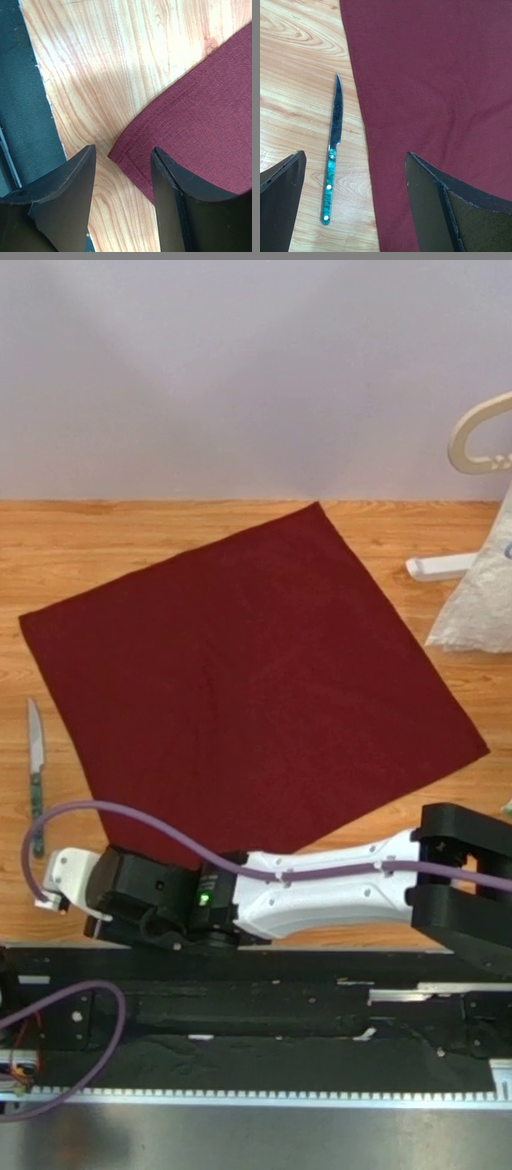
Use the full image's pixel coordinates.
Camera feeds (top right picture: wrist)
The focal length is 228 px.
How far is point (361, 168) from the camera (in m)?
0.37
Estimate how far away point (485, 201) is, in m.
0.07
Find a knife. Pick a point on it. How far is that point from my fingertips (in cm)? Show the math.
Where the fingertips would meet: at (354, 157), depth ≈ 14.9 cm
Knife: at (333, 141), depth ≈ 35.8 cm
Ahead = object depth − fingertip depth = 35.8 − 14.9 = 20.9 cm
Right of the fingertips ≈ -3.5 cm
Down from the fingertips ≈ 0.3 cm
Distance = √(ahead² + right² + down²) = √(20.9² + (-3.5)² + 0.3²) = 21.2 cm
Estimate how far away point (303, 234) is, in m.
0.34
